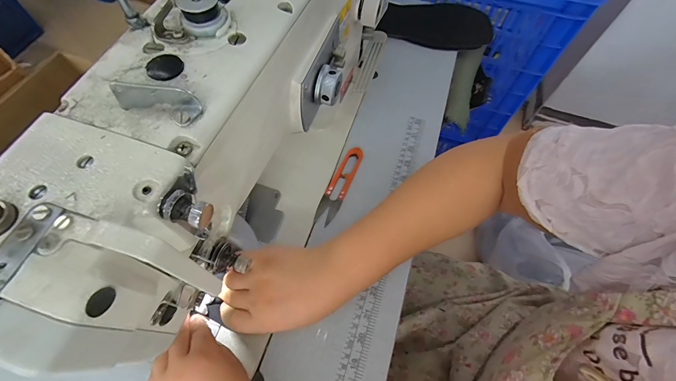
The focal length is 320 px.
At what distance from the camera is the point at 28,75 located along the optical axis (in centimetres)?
69.6

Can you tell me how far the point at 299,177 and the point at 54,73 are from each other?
2.316 ft

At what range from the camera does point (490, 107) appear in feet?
2.518

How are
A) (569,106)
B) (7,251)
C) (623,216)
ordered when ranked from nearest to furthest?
1. (7,251)
2. (623,216)
3. (569,106)

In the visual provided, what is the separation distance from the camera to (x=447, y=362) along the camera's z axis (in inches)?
18.91

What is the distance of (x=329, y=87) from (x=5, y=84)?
83.6cm

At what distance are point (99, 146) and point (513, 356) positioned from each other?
1.227 ft

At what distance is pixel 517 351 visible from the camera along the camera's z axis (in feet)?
1.010

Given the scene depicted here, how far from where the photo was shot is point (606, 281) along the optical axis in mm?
277

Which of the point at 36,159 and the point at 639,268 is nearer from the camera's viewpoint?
the point at 36,159

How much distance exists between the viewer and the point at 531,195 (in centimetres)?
27.7

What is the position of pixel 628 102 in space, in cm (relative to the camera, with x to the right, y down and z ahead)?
(115.1, -34.8, 125.7)

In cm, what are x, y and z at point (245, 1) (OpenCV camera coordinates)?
(-6.6, -13.5, 22.8)

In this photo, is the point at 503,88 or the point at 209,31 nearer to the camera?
the point at 209,31

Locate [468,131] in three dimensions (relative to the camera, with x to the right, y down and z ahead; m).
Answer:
(0.356, -0.161, 0.865)

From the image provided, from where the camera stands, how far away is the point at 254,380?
0.315 metres

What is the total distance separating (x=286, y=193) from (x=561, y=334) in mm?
316

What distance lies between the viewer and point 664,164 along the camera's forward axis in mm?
206

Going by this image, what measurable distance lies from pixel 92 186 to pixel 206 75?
87 millimetres

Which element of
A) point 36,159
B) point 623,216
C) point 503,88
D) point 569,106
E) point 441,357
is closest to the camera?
point 36,159

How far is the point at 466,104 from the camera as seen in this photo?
21.38 inches

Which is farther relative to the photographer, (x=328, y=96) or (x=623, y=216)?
(x=328, y=96)

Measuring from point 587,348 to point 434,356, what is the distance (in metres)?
0.280
